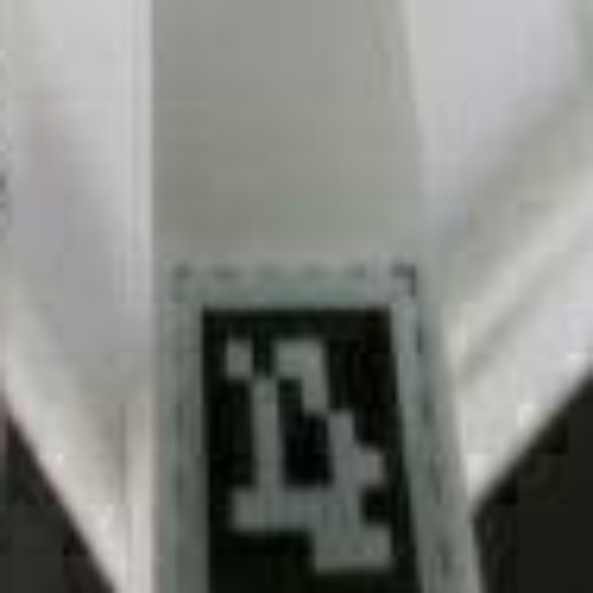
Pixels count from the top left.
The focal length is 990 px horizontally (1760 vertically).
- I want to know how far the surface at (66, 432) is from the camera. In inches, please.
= 10.6
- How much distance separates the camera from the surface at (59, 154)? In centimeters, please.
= 27.4
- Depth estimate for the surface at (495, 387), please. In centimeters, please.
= 28.6
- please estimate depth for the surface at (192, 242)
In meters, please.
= 0.091
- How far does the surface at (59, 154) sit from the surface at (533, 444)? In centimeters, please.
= 16.3
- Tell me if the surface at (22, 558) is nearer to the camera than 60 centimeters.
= yes
